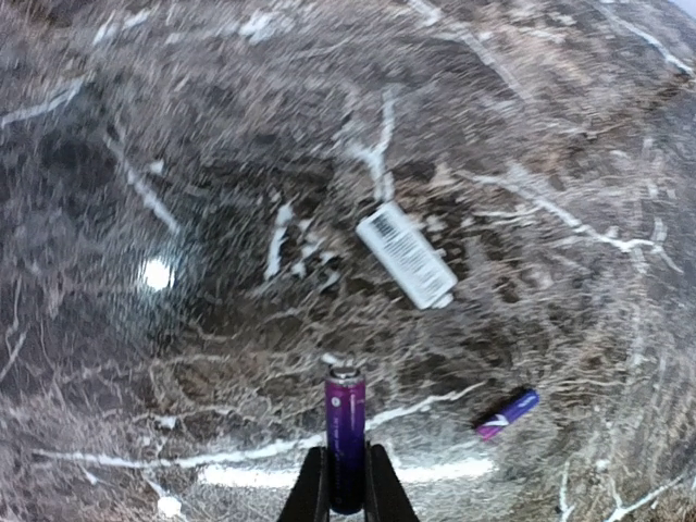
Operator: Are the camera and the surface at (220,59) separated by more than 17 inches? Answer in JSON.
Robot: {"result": false}
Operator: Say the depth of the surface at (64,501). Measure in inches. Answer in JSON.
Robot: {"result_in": 6.2}
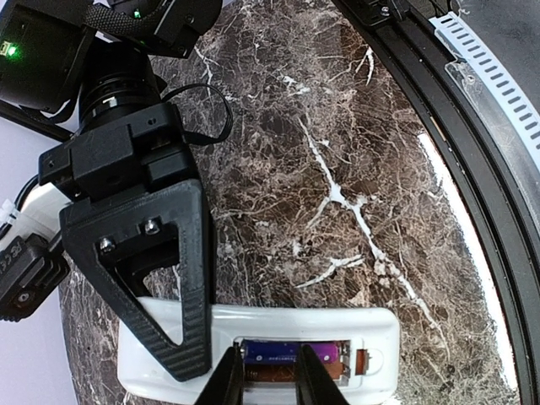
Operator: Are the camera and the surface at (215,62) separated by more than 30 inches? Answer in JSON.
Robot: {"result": false}
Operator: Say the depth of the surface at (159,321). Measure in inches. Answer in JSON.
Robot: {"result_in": 4.3}
